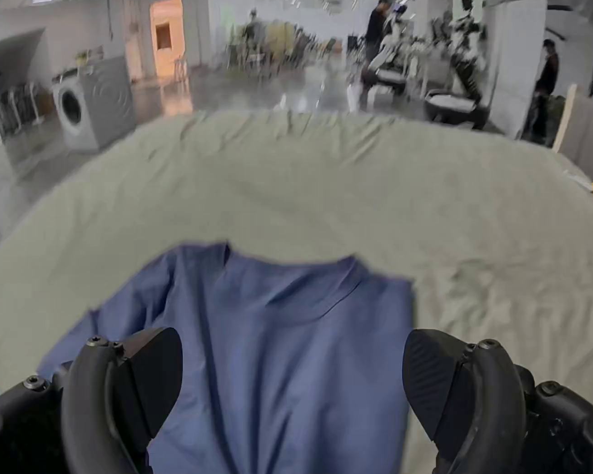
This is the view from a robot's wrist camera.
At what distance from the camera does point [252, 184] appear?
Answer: 505mm
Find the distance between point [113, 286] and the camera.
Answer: 309mm
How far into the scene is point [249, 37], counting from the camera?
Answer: 4472mm
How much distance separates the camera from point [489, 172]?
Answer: 588mm
